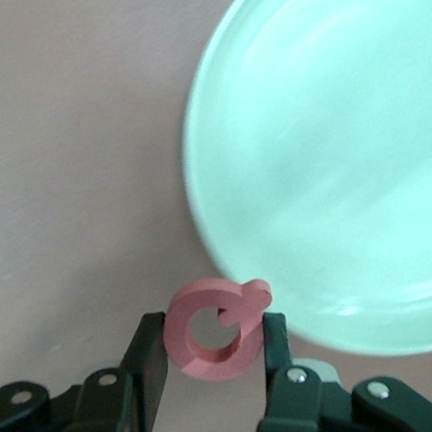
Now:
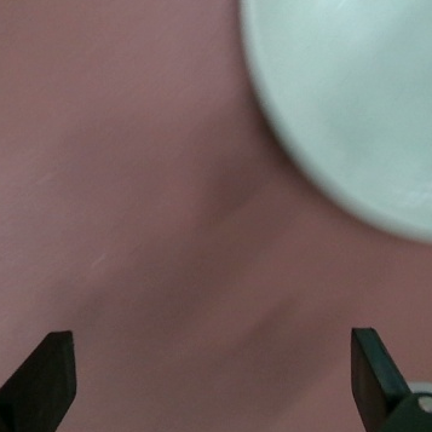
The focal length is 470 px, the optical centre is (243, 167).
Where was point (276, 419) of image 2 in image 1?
out of view
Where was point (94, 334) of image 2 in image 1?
hidden
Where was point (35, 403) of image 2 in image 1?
on the gripper
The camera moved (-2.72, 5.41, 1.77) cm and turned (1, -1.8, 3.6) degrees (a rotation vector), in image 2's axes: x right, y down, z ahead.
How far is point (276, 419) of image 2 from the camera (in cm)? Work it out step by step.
Match in image 1: out of view, so can't triangulate
Estimated depth ≈ 23.9 cm
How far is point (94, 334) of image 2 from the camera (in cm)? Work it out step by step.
Match in image 1: hidden, so can't triangulate
Estimated depth ≈ 22.6 cm
